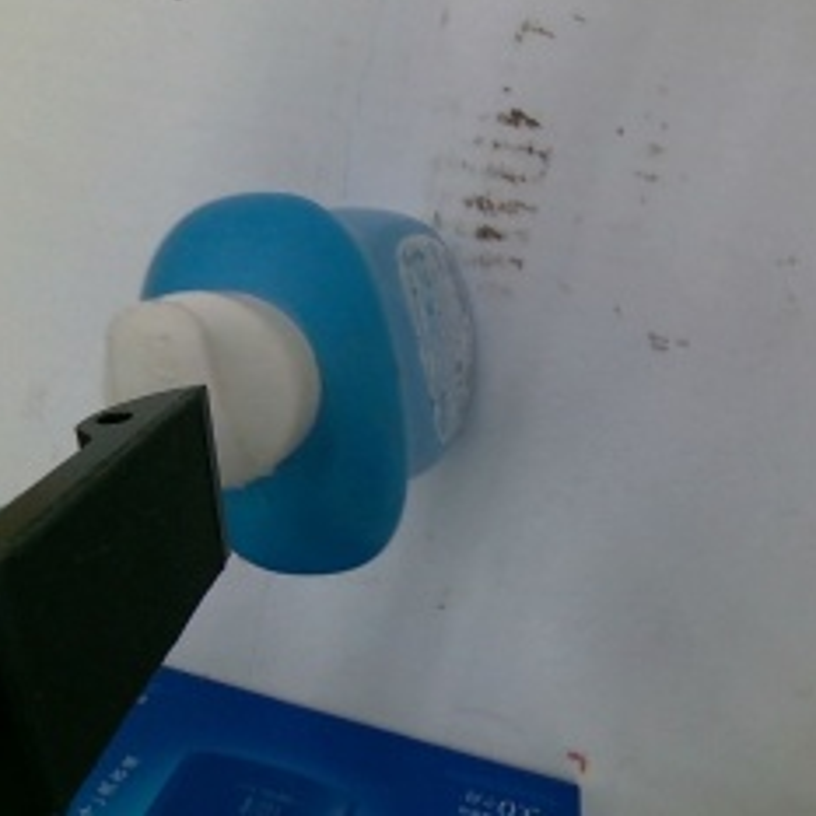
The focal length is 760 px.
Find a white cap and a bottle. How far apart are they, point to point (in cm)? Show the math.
White cap: pixel (190, 337), depth ≈ 11.0 cm
Bottle: pixel (306, 313), depth ≈ 14.1 cm
Gap in the image plane ≈ 1.1 cm
Depth gap = 14.1 − 11.0 = 3.1 cm
Straight-line distance = √(gap in the image plane² + depth gap²) = √(1.1² + 3.1²) = 3.3 cm
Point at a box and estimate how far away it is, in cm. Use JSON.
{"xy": [218, 751], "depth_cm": 30.0}
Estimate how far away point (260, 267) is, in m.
0.143
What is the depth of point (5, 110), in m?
0.304
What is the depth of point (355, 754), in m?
0.318
